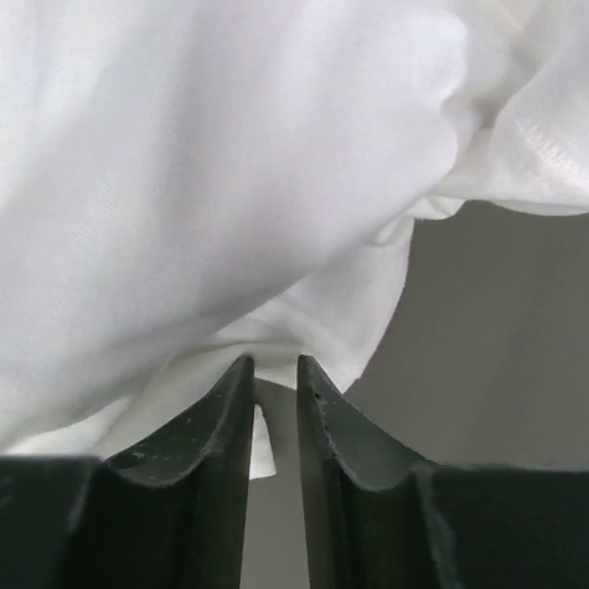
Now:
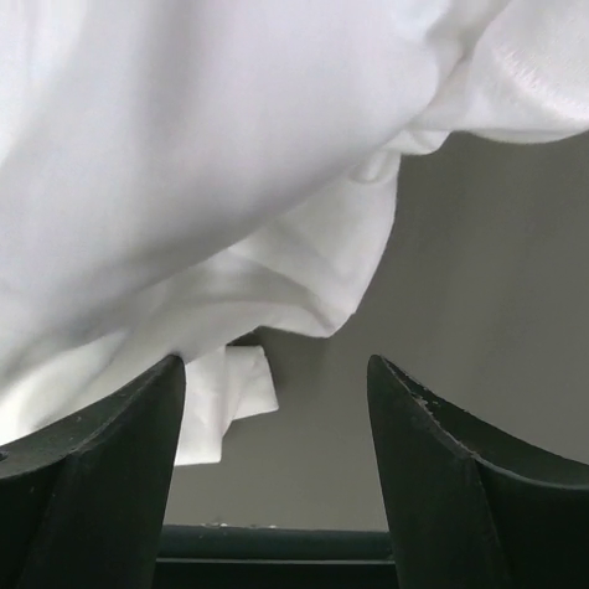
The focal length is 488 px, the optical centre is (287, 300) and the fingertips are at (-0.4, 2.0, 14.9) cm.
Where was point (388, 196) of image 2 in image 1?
[400, 260]
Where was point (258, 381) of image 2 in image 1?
[258, 443]
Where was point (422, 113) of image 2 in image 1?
[441, 182]
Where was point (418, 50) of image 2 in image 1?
[436, 119]
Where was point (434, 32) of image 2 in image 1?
[452, 102]
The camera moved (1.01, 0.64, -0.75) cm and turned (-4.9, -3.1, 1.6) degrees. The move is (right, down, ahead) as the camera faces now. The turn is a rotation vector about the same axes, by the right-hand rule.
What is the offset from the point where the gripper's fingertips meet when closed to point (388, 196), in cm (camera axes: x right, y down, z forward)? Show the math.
Same point in image 1: (400, 260)
Lens distortion: small
With the camera's turn undone = (400, 260) rotated by (4.9, 3.1, -1.6) degrees = (428, 213)
Disparity in x = 428 - 388 = 40 px
Pixels from centre = 428 - 287 = 141 px
Depth = (focal length · move right - pixels from centre · move ahead) / disparity = (488 · 1.01 - 141 · (-0.75)) / 40 = (492.88 - (-105.75)) / 40 = 598.63 / 40 = 15.0 cm
Right of the camera = (x - centre x) · depth / focal length = (388 - 287) · 15.0 / 488 = 3.1 cm
Down from the camera = (y - centre y) · depth / focal length = (196 - 300) · 15.0 / 488 = -3.2 cm
From the fingertips = (right, down, depth) - fingertips = (3.1, -3.2, 15.0) - (-0.4, 2.0, 14.9) = (3.5, -5.2, 0.1) cm
Would the fingertips close on that exact spot? no
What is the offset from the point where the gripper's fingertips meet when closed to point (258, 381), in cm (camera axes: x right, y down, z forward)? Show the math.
Same point in image 1: (258, 443)
Lens distortion: small
With the camera's turn undone = (258, 443) rotated by (4.9, 3.1, -1.6) degrees = (288, 399)
Disparity in x = 288 - 258 = 30 px
Pixels from centre = 288 - 287 = 1 px
Depth = (focal length · move right - pixels from centre · move ahead) / disparity = (488 · 1.01 - 1 · (-0.75)) / 30 = (492.88 - (-0.75)) / 30 = 493.63 / 30 = 16.5 cm
Right of the camera = (x - centre x) · depth / focal length = (258 - 287) · 16.5 / 488 = -1.0 cm
Down from the camera = (y - centre y) · depth / focal length = (381 - 300) · 16.5 / 488 = 2.7 cm
From the fingertips = (right, down, depth) - fingertips = (-1.0, 2.7, 16.5) - (-0.4, 2.0, 14.9) = (-0.6, 0.7, 1.6) cm
Would the fingertips close on that exact spot? maybe
